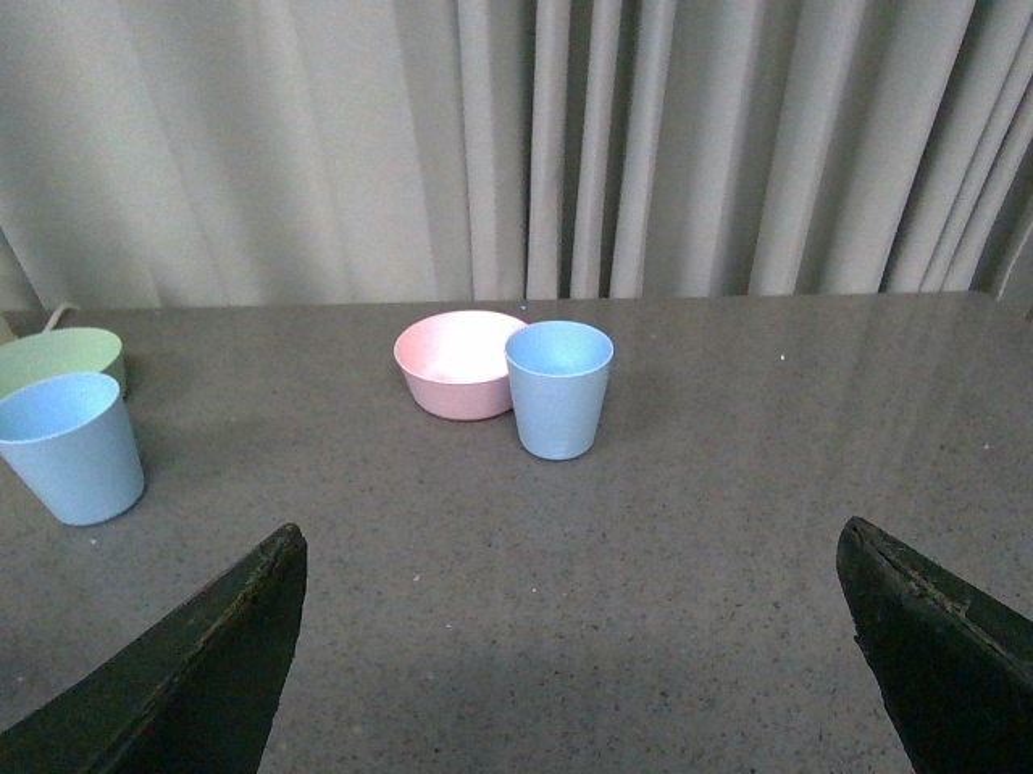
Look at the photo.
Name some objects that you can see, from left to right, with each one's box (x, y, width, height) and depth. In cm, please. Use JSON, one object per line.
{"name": "blue cup", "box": [0, 372, 144, 154], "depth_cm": 38.2}
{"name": "green bowl", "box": [0, 327, 126, 73], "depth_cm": 55.1}
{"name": "pink bowl", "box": [394, 310, 132, 111], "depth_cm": 58.3}
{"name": "blue cup", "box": [505, 321, 108, 140], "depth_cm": 49.4}

